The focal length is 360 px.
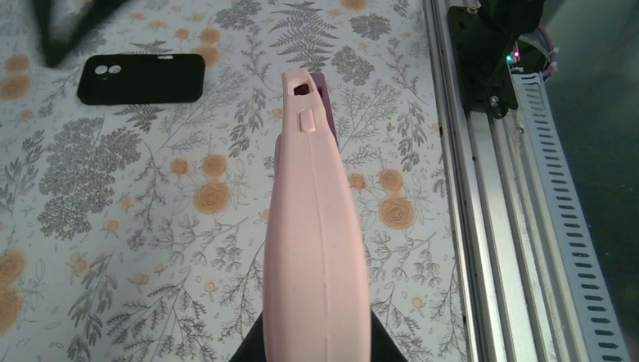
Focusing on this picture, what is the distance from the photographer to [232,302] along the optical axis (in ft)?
1.101

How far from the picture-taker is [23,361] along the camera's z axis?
0.299 m

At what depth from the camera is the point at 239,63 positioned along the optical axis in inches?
18.87

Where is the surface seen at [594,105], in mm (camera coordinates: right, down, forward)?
(373, -103, 485)

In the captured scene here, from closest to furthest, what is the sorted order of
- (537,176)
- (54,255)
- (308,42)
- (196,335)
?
(196,335) → (54,255) → (537,176) → (308,42)

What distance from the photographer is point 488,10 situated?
414 millimetres

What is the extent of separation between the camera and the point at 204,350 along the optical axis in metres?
0.314

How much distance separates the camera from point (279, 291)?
62 mm

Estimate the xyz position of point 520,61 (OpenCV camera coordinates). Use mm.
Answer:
(289, -171, 511)

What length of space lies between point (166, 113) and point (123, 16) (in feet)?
0.649

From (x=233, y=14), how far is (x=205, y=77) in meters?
0.129

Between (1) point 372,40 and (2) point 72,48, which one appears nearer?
(2) point 72,48

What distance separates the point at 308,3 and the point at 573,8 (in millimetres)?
431

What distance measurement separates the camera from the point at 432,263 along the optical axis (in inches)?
14.55

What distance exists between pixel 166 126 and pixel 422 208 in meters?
0.316

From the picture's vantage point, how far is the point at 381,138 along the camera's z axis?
1.440ft

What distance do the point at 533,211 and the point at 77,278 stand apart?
1.585 ft

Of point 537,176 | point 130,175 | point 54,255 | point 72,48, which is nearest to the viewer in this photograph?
point 72,48

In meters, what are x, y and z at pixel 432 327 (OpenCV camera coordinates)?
(0.108, 0.140, 0.340)

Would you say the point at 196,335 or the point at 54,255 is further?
the point at 54,255

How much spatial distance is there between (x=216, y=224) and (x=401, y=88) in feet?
0.980

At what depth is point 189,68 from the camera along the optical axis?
1.505ft

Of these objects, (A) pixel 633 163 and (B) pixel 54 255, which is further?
(A) pixel 633 163
